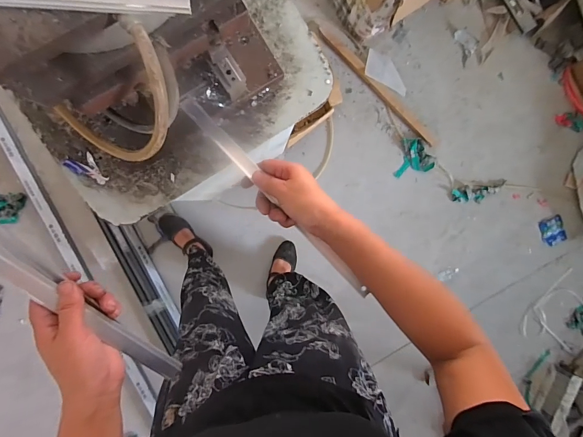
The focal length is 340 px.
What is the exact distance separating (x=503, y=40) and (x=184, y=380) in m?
1.791

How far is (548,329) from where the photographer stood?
1520mm

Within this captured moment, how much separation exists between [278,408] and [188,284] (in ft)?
2.012

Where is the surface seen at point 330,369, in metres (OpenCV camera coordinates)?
(0.061, 0.234, 0.519)

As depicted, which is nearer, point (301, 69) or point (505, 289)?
point (301, 69)

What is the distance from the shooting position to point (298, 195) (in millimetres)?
385

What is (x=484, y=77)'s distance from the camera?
1504mm

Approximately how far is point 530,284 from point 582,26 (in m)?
1.120

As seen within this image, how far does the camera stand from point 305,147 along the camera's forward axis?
141.6 centimetres

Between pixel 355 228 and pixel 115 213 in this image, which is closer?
pixel 355 228

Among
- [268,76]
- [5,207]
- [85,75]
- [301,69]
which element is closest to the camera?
[85,75]

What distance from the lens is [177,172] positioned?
1.682 feet

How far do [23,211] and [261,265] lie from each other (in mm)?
946

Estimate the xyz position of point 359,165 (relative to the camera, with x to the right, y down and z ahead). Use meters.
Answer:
(0.294, -0.229, 1.437)

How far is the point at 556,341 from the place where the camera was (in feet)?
4.971

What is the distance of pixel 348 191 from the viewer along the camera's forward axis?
1.437 m

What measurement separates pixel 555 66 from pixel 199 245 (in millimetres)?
1744

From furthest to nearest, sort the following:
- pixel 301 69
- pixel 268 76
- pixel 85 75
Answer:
pixel 301 69
pixel 268 76
pixel 85 75

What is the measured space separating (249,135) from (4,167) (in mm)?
1248

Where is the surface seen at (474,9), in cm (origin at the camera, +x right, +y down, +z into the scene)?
(80.1, -91.3, 144.9)

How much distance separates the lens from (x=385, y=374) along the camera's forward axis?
1521 mm

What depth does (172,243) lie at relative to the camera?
131.4 centimetres

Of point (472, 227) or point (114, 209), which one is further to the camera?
point (472, 227)
